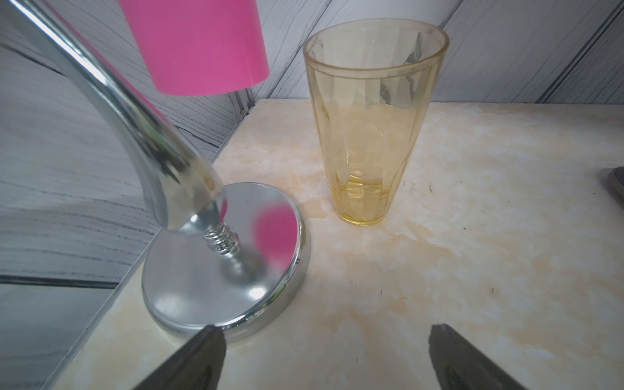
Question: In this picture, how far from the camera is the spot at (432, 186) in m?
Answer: 0.232

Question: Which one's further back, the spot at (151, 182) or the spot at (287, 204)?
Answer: spot at (287, 204)

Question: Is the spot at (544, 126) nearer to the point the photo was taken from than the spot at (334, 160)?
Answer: No

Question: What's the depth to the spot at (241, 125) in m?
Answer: 0.345

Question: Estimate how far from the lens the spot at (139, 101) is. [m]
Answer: 0.101

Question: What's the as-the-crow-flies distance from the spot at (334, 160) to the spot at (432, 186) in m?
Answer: 0.135

